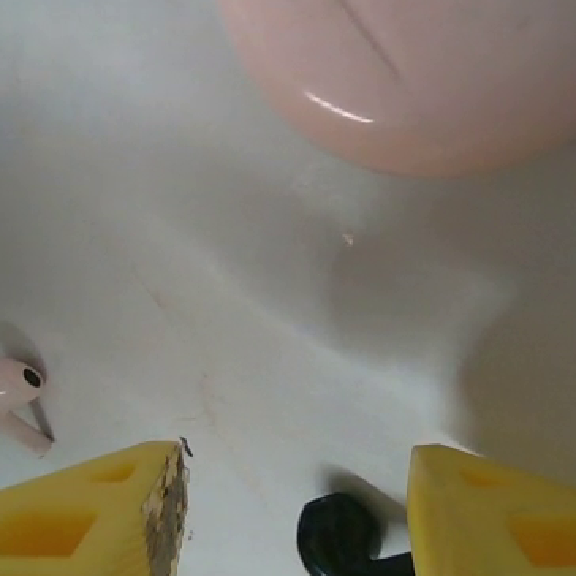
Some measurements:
(1) For alignment with the pale pink earbud seen at (8, 383), what lateral step should the arm take? (in cm) No need to be exact. Answer in JSON. Count right as positive.
Solution: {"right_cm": -7}
(2) What is the depth gap between the gripper fingertips and the pale pink earbud seen at (8, 383), along the approach direction only? (in cm) No need to be exact. Answer in JSON.
Solution: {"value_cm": 5}
(3) from the fingertips, is the black earbud seen at (339, 532) under 6.4cm away
Answer in JSON.
Solution: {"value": true}
